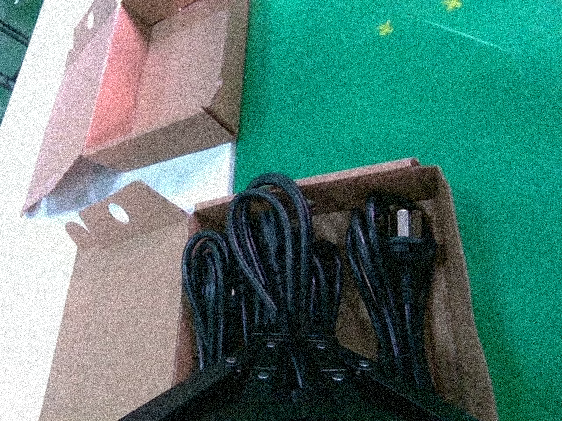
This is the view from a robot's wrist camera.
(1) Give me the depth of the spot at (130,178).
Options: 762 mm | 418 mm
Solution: 418 mm
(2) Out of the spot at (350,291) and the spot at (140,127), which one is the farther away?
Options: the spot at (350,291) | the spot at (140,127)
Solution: the spot at (140,127)
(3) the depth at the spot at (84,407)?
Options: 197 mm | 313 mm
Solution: 313 mm
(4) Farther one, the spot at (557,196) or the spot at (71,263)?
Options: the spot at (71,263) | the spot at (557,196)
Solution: the spot at (71,263)
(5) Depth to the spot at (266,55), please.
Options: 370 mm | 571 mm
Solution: 370 mm
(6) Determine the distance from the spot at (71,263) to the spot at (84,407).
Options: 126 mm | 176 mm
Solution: 176 mm
